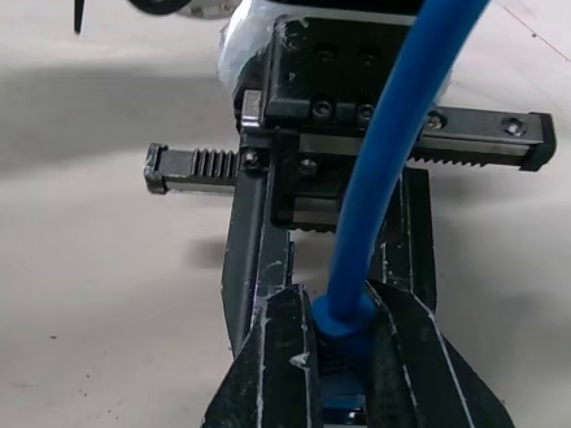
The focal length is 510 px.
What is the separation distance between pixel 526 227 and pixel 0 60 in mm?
267

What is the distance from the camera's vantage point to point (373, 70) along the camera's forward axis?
122 mm

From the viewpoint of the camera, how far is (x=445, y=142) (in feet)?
0.416

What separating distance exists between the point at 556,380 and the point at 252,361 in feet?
0.421

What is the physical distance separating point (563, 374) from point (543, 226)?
6.9cm

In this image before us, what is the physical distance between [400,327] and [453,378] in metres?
0.011

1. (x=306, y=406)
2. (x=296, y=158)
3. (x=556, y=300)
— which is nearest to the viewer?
(x=306, y=406)

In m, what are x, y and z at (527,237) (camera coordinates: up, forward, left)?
(-0.009, 0.200, -0.095)

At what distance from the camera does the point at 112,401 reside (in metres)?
0.140

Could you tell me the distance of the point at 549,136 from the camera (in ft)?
0.417

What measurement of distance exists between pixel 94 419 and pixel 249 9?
11.6 cm

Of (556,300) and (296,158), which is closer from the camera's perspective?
(296,158)

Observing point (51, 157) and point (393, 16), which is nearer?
point (393, 16)

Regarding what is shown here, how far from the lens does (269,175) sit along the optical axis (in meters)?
0.121

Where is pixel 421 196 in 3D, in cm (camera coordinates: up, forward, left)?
(0.4, 13.2, -3.5)

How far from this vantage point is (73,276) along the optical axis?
17.0 cm

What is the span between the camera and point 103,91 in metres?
0.254

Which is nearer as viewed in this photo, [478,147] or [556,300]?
[478,147]

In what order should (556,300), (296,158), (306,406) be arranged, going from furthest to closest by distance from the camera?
(556,300)
(296,158)
(306,406)

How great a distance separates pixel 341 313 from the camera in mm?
77

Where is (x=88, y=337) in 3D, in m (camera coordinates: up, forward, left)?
(-0.038, 0.154, 0.060)

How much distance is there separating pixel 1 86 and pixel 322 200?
0.204 m

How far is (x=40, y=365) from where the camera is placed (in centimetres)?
14.6
